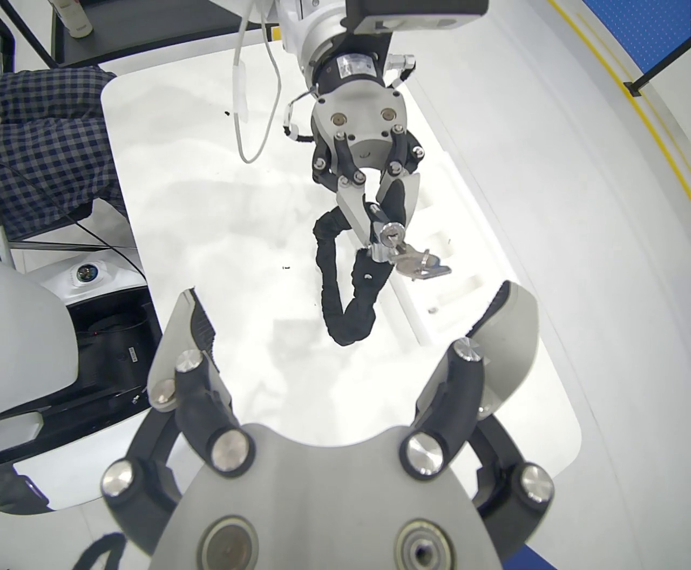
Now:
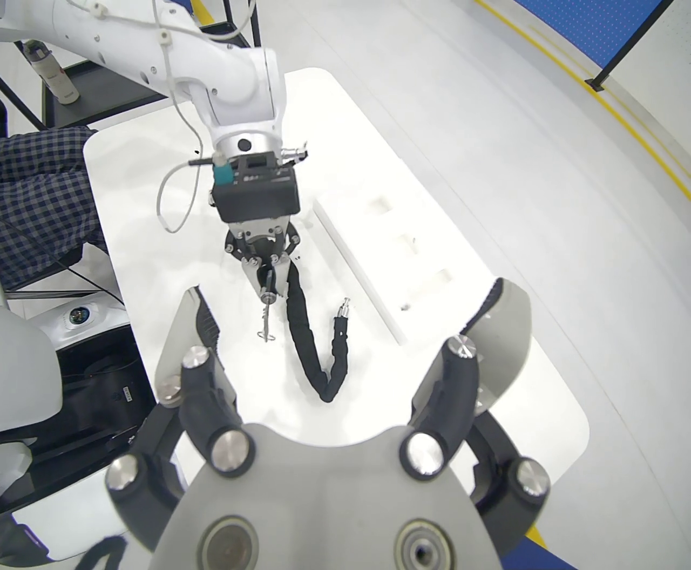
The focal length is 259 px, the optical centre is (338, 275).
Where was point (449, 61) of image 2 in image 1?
[490, 37]
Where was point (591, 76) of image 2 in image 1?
[631, 79]
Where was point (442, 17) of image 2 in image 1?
out of view
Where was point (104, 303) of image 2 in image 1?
[113, 262]
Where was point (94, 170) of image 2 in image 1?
[115, 120]
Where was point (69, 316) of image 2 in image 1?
[76, 273]
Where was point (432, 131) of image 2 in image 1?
[462, 113]
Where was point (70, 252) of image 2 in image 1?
[81, 207]
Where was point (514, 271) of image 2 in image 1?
[522, 271]
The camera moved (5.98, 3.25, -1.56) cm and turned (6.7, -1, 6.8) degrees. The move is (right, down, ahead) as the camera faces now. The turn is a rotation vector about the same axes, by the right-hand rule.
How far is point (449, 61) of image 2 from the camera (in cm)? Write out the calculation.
Same point in image 1: (490, 37)
Lens distortion: too large to triangulate
Depth by eye ≈ 172.0 cm
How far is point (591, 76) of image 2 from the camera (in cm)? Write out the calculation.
Same point in image 1: (631, 79)
Lens distortion: too large to triangulate
Depth by eye ≈ 189.4 cm
